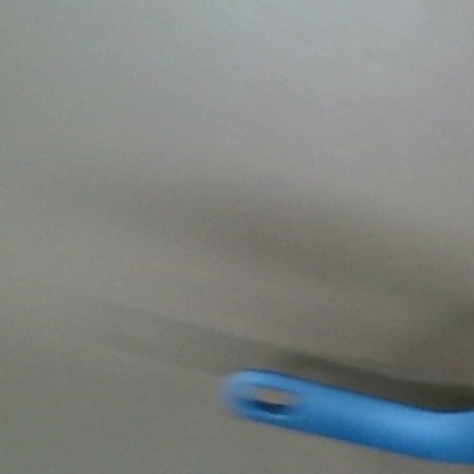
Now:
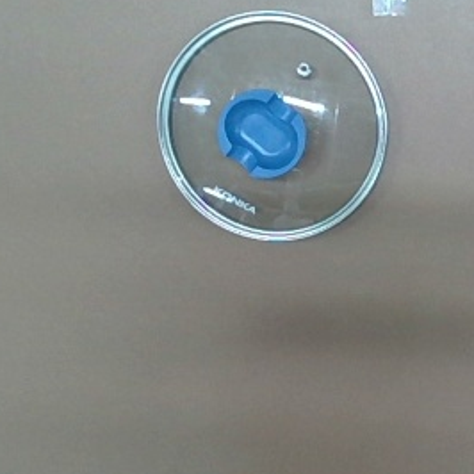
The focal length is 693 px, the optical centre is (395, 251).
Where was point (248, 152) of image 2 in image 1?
out of view
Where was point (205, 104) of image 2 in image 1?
out of view
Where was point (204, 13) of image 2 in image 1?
out of view
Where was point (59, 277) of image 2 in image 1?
out of view
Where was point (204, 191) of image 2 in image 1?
out of view
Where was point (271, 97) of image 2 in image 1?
out of view
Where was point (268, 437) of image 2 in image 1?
out of view
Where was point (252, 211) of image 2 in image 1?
out of view
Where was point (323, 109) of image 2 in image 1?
out of view
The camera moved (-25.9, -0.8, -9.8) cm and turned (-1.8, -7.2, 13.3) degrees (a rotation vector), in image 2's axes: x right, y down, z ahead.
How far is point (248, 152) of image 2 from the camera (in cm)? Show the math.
Match in image 1: out of view, so can't triangulate
Depth ≈ 48.0 cm
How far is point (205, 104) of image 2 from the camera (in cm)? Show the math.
Match in image 1: out of view, so can't triangulate
Depth ≈ 51.9 cm
